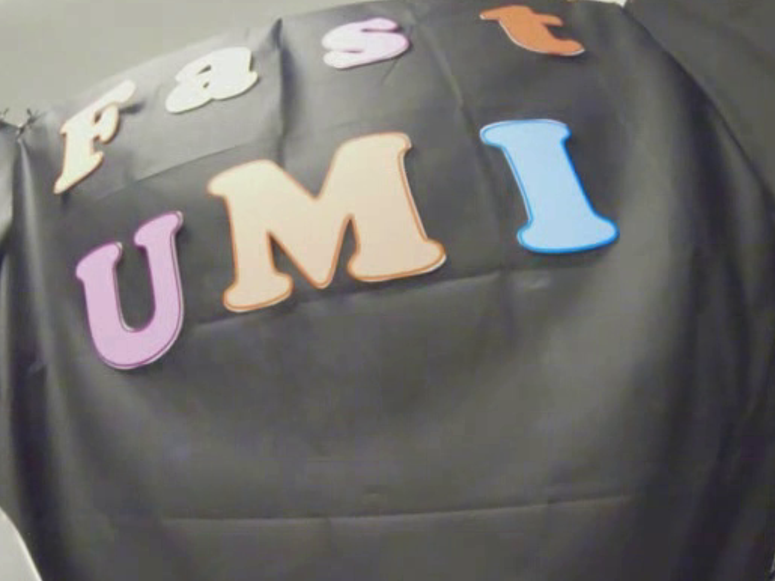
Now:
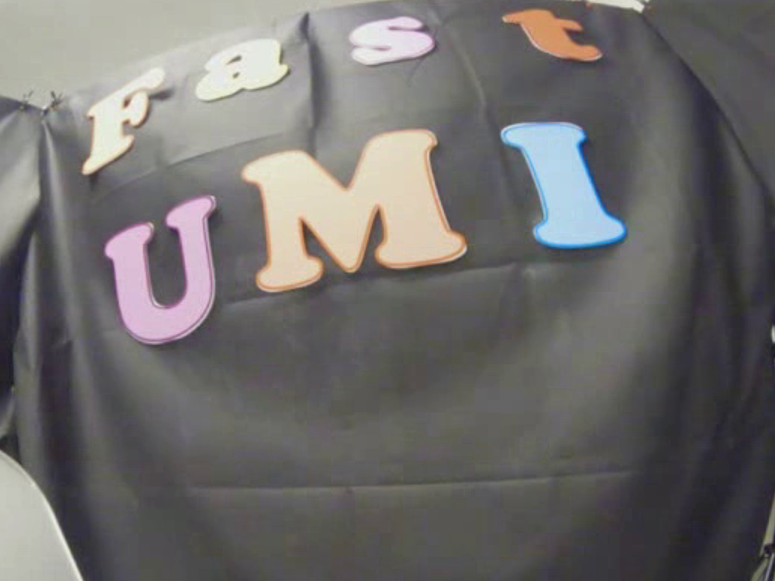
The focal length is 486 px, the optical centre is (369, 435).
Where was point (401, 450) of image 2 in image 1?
[381, 477]
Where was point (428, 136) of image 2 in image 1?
[401, 139]
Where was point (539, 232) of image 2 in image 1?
[523, 237]
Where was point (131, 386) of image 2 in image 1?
[103, 413]
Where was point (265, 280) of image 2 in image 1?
[233, 299]
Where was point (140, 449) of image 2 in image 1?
[114, 477]
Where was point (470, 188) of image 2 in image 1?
[448, 193]
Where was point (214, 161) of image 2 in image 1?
[183, 175]
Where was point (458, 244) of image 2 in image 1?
[436, 253]
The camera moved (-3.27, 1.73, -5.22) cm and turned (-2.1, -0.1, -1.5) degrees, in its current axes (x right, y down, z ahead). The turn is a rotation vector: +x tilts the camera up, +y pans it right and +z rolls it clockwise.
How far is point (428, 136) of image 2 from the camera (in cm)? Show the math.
Same point in image 1: (401, 139)
Lens distortion: too large to triangulate
Depth by eye ≈ 69.2 cm
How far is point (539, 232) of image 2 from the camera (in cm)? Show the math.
Same point in image 1: (523, 237)
Lens distortion: too large to triangulate
Depth by eye ≈ 66.9 cm
